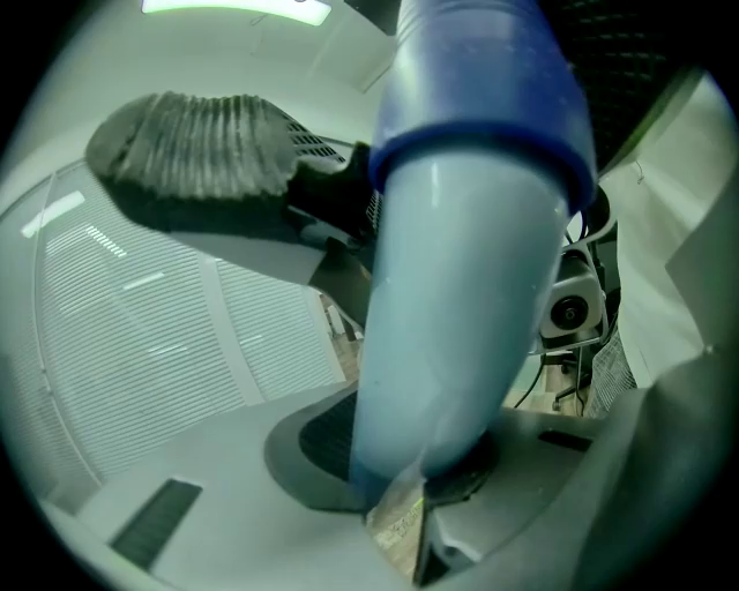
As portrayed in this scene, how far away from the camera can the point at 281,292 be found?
0.908 m

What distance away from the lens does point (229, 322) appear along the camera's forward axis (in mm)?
712

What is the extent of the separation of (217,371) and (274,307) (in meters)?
0.439

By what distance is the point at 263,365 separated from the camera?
2.593 feet

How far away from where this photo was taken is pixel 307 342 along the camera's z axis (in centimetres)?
96.2

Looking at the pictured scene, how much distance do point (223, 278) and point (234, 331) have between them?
27.6 centimetres

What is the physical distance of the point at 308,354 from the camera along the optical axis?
952 mm

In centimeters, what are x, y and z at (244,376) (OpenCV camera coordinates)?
(-64.3, 40.7, 71.3)

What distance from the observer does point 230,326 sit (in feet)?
2.341

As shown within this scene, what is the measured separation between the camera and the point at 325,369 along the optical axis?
0.996m

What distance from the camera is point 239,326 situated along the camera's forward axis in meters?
0.749

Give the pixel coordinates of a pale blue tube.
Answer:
[462, 301]

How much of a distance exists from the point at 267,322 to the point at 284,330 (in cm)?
10.4

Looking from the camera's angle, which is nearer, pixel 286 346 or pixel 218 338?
pixel 218 338

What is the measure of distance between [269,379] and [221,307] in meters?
0.443

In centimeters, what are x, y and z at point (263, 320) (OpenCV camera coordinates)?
(-57.3, 12.9, 83.0)
